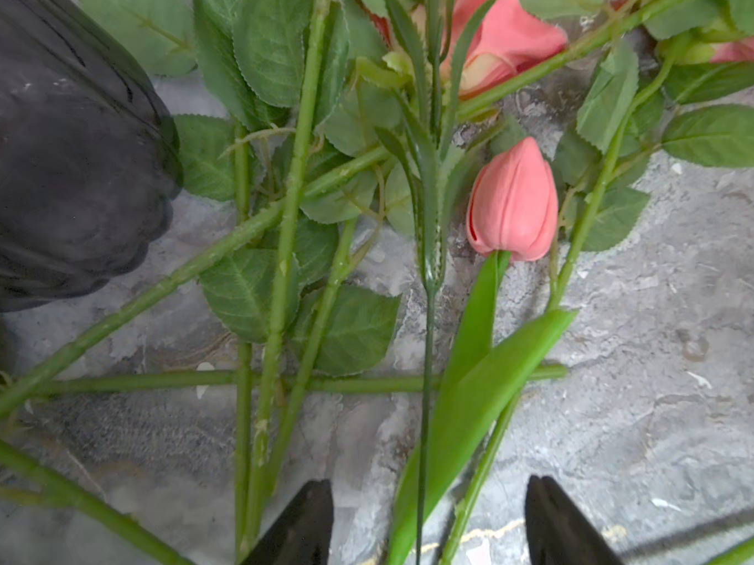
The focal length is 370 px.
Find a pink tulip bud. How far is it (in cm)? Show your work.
Position in the image: (513, 207)
Edge pixels: (506, 250), (526, 138)
Size in the image = √((526 − 506)² + (250 − 138)²) = 114 px
True size ≈ 4.2 cm
Depth = focal length × true size ÷ size in the image = 370 × 4.2 ÷ 114 = 13.6 cm
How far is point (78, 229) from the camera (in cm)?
11.4
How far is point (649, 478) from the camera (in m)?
0.161
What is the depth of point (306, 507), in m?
0.081
